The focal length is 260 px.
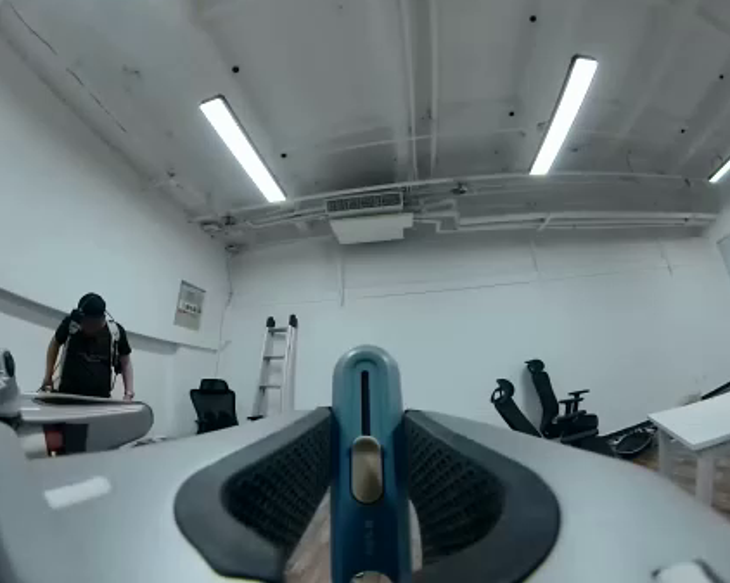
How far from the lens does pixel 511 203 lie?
7700mm

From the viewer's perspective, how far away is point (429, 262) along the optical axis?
27.001 ft

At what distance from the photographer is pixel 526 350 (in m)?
6.850

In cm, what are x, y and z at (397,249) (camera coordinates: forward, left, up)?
(858.9, -102.8, 133.7)

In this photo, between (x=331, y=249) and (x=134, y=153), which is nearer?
(x=134, y=153)

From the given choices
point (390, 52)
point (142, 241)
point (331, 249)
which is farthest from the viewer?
point (331, 249)

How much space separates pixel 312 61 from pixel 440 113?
321.8 centimetres

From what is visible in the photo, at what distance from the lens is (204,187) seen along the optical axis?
714.6 centimetres

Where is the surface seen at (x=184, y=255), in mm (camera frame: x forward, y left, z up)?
(7406, 5622, 1137)

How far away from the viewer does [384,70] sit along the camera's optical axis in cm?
455.9

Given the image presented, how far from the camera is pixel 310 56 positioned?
13.763ft

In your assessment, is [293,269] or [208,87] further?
[293,269]

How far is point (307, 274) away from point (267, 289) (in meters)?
1.543

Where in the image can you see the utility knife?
(367, 473)

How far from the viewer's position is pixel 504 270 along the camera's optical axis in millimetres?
7693

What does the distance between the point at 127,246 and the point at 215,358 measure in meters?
4.649

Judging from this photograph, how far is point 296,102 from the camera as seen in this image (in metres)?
5.155

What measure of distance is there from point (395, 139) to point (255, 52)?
3.731m
